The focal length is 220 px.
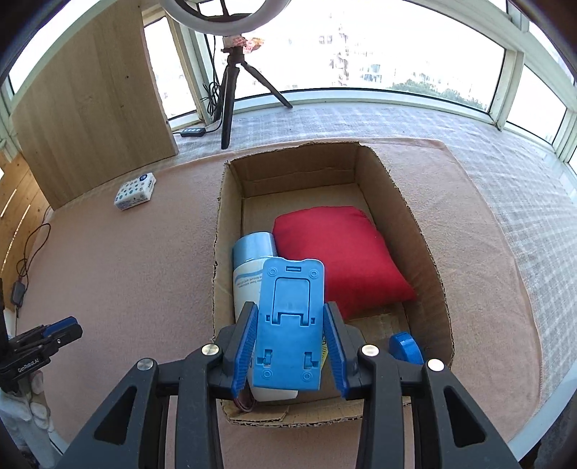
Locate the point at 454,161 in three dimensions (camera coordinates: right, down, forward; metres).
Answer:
(0.299, -0.140, 0.307)

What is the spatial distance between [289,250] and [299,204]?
0.097m

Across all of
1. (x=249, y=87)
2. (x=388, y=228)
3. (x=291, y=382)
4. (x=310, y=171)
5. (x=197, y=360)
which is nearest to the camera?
(x=197, y=360)

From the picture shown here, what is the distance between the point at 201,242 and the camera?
0.258 meters

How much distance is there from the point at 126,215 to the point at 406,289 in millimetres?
417

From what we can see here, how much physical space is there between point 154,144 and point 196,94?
0.140 m

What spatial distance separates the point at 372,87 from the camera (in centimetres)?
44.7

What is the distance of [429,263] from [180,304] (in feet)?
0.807

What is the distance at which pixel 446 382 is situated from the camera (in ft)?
0.153

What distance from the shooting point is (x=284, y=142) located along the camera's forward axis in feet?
1.168

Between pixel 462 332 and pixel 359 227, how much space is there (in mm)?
161

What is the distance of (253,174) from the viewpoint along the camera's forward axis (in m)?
0.257

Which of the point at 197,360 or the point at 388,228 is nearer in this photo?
the point at 197,360

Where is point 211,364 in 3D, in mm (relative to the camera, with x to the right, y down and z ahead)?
(-27, 45, 65)

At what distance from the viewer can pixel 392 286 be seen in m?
0.158

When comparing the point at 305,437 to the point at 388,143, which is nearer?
the point at 305,437

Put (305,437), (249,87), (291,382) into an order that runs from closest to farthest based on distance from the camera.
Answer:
(291,382) → (305,437) → (249,87)

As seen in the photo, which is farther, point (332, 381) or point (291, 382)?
point (332, 381)

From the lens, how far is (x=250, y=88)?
0.445 m

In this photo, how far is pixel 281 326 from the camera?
0.109 metres

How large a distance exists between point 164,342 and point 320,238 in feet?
0.638

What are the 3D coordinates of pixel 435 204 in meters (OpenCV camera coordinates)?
(0.200, -0.044, 0.256)

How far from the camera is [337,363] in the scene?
2.82 inches
